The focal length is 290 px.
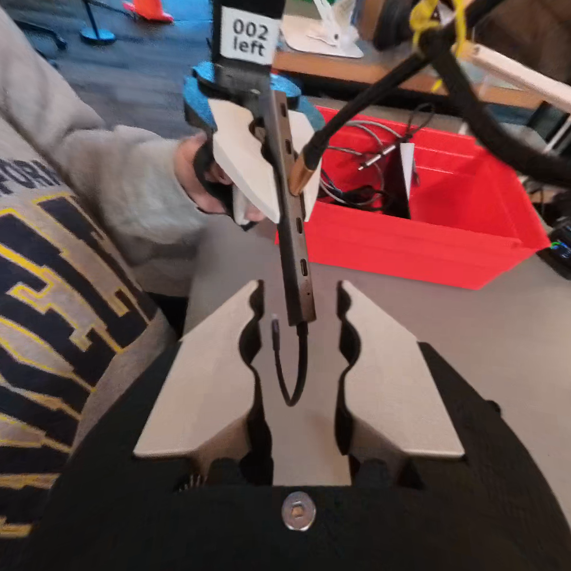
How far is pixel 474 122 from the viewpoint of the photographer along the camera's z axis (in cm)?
7.1

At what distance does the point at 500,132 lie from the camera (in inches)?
2.66

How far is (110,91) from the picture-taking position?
6.679 ft

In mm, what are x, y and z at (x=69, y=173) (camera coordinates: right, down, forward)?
(-212, -108, 313)

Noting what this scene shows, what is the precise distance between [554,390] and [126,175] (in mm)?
509

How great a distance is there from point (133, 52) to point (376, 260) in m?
2.957

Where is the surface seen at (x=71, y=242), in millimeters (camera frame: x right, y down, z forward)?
(-153, -29, 224)

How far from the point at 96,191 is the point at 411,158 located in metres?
0.398

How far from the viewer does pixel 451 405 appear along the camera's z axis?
0.068 m

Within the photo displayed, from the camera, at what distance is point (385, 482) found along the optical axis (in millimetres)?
53

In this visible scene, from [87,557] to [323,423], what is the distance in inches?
9.82

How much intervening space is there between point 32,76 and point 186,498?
1.227 feet

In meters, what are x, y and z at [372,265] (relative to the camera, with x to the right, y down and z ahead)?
(0.114, -0.024, 0.372)

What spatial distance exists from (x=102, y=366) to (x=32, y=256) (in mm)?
101

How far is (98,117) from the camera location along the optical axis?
35.9cm

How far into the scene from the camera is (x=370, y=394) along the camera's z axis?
7.3cm

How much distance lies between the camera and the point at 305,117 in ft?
0.677

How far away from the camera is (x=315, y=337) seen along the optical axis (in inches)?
12.64
